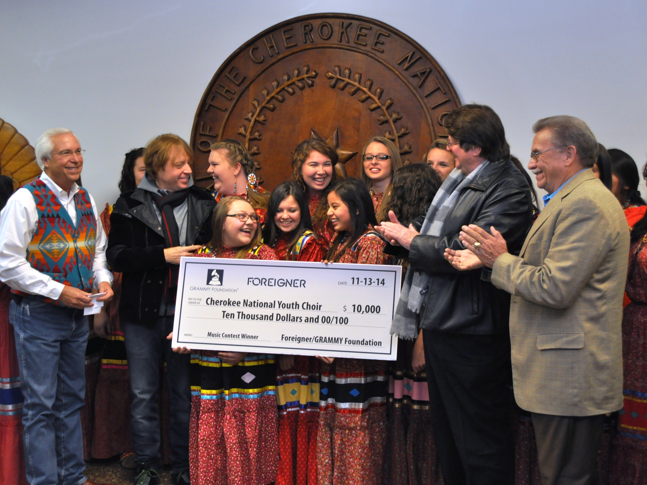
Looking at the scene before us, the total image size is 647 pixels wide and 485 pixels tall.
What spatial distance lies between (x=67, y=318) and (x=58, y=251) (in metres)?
0.34

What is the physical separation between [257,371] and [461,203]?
4.29 feet

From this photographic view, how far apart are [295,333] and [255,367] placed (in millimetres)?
320

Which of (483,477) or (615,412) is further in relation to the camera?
(615,412)

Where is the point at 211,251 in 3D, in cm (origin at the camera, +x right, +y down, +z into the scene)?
(-59, 5, 313)

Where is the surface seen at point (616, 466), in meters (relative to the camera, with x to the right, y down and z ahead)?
(1.33, 1.02, 2.73)

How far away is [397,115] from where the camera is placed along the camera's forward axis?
398 centimetres

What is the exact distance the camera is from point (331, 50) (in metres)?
4.12

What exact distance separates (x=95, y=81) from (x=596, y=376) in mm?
4156

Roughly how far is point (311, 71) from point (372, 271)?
6.41ft

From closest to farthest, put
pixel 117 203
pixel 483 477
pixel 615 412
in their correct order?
pixel 483 477 → pixel 615 412 → pixel 117 203

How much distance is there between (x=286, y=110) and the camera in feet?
14.0

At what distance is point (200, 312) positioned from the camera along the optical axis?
9.48 feet

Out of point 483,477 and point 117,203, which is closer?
point 483,477

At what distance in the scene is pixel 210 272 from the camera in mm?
2894

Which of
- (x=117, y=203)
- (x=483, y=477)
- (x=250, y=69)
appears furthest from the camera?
(x=250, y=69)

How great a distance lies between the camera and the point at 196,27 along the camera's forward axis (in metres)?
4.44

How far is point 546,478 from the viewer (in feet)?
7.02

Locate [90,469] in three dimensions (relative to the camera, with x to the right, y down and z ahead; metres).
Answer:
(-1.38, 1.35, 3.54)

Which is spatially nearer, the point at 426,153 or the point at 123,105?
the point at 426,153

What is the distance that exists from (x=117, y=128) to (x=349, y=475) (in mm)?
3207

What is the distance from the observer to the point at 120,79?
15.2 feet

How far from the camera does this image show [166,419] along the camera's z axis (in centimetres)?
358
